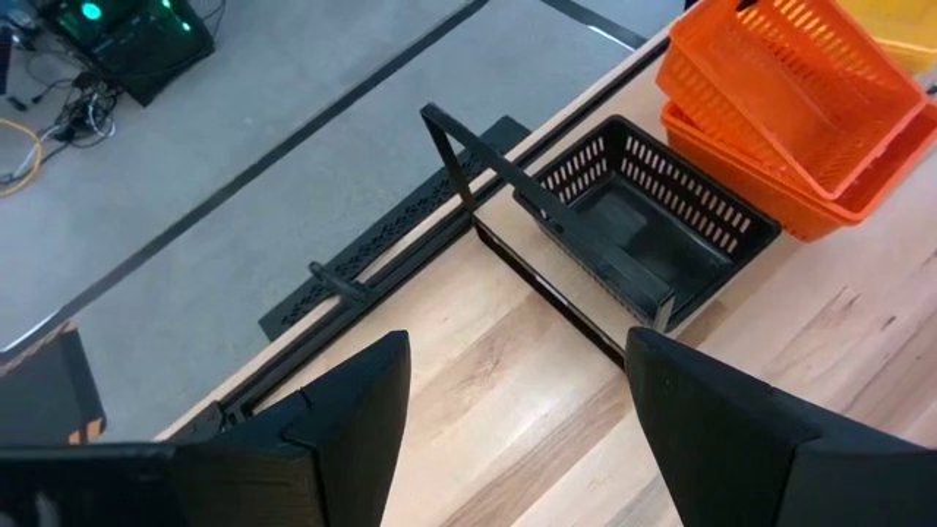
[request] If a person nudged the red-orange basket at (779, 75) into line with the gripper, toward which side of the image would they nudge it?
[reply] Left.
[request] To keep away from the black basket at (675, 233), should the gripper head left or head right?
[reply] Left.
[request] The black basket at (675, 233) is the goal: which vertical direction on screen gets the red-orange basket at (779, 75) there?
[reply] Down.
